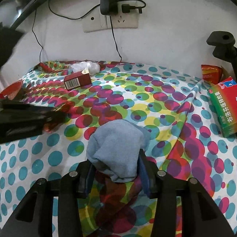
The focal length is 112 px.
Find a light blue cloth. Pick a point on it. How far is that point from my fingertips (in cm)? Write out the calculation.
Where the fingertips would meet: pixel (117, 154), depth: about 12.9 cm
Light blue cloth: pixel (116, 147), depth: about 9.5 cm
Ahead = object depth - fingertip depth = 9.5 - 12.9 = -3.4 cm
Right of the fingertips: about -0.1 cm
Down from the fingertips: about -1.6 cm
Straight-line distance = sqrt(ahead^2 + right^2 + down^2) = sqrt((-3.4)^2 + (-0.1)^2 + (-1.6)^2) = 3.8 cm
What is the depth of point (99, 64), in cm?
30.6
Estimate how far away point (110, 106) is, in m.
0.186
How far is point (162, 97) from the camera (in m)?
0.188
